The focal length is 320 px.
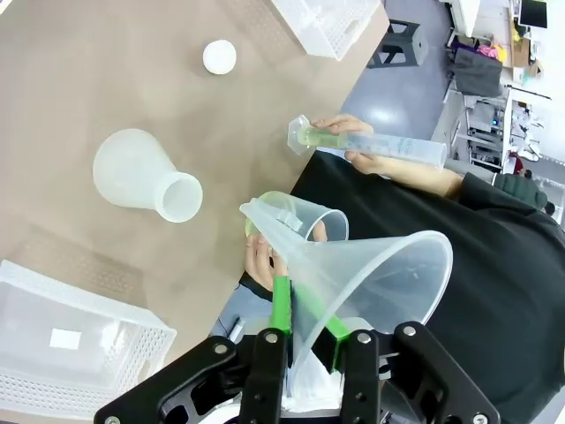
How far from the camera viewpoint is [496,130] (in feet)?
13.916

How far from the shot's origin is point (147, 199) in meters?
0.293

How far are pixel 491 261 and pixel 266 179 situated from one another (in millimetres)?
434

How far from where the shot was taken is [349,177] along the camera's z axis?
0.653 metres

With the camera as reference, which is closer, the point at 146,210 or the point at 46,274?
the point at 46,274

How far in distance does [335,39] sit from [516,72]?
3.858 m

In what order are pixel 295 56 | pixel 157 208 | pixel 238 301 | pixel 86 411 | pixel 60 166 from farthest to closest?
pixel 238 301, pixel 295 56, pixel 86 411, pixel 60 166, pixel 157 208

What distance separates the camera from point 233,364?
0.097 meters

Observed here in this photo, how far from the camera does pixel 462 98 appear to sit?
4.211 meters

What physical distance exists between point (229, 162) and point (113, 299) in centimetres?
29.3

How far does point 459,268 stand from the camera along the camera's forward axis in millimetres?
479

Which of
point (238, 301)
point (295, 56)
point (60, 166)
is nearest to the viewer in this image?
point (60, 166)

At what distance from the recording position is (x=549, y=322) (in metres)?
0.367

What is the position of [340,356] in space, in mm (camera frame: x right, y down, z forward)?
(20, 49, 105)

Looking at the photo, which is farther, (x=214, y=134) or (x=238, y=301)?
(x=238, y=301)

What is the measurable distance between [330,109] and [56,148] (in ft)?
1.760

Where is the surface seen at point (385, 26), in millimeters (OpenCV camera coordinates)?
(271, -507, 710)

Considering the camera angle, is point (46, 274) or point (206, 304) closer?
point (46, 274)

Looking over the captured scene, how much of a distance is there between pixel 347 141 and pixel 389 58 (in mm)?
1994

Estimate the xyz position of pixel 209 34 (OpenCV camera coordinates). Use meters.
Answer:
(-0.109, -0.271, 0.413)

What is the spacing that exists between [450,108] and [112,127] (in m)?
4.616

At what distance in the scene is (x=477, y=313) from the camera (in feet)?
1.402

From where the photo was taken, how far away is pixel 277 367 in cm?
8.8
